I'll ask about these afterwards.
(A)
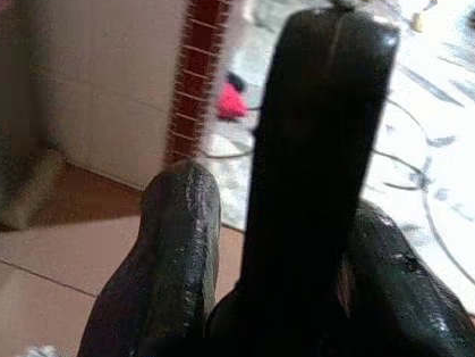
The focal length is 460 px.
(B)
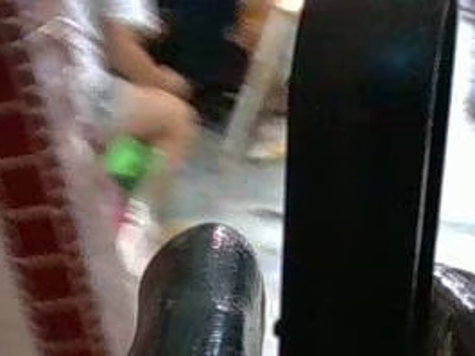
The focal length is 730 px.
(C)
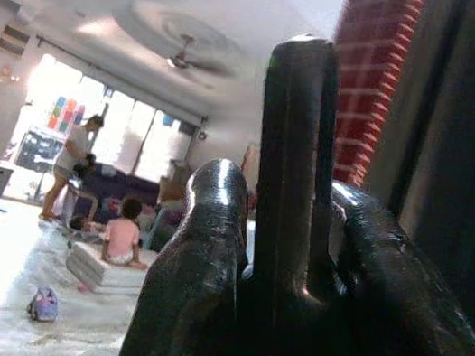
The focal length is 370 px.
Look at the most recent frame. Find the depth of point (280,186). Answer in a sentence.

Point (280,186) sits about 6.9cm away.

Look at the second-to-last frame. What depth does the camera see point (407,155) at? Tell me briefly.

Roughly 6.4cm from the viewpoint.

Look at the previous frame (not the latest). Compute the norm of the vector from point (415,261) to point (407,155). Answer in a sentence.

My estimate is 1.0cm.

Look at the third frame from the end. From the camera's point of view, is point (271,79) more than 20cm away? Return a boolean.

false

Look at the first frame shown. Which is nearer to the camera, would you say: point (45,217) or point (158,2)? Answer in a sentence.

I'd say point (158,2).

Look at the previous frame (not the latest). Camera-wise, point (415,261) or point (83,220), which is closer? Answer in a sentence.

Point (415,261) is closest.

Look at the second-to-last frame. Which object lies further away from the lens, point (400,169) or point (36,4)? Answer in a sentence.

It's point (36,4).

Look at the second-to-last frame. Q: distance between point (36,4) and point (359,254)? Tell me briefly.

Roughly 70.8cm in a straight line.

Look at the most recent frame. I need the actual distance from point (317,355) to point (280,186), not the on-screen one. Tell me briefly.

About 3.0cm.

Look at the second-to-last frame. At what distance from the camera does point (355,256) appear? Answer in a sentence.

I'd say 6.6cm.

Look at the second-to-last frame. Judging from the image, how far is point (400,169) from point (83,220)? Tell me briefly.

approx 71.1cm

